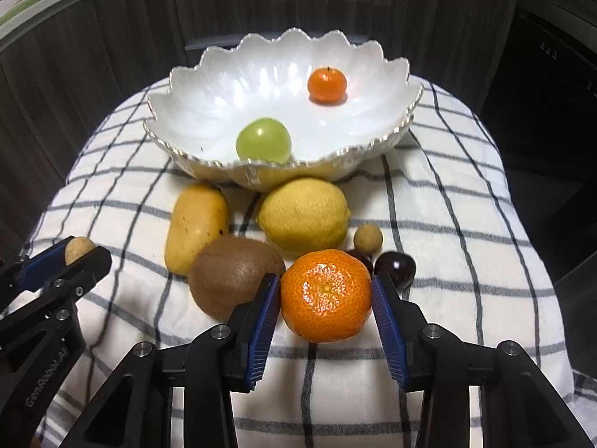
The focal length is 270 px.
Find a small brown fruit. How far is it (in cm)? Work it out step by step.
Location: (369, 238)
Edges: (353, 238), (383, 238)
Span in pixels = 383 - 353 = 30 px
True span ~ 2.2 cm
Distance = focal length * true span / span in pixels = 270 * 2.2 / 30 = 19.8 cm
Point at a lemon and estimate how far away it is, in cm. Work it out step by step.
Location: (305, 216)
Edges: (259, 224), (347, 207)
Span in pixels = sqrt((347 - 259)**2 + (224 - 207)**2) = 90 px
True span ~ 6.2 cm
Distance = focal length * true span / span in pixels = 270 * 6.2 / 90 = 18.6 cm
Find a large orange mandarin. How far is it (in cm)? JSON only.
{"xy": [325, 290], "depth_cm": 11.2}
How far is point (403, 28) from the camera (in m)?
0.626
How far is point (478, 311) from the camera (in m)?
0.175
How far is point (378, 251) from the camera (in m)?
0.207
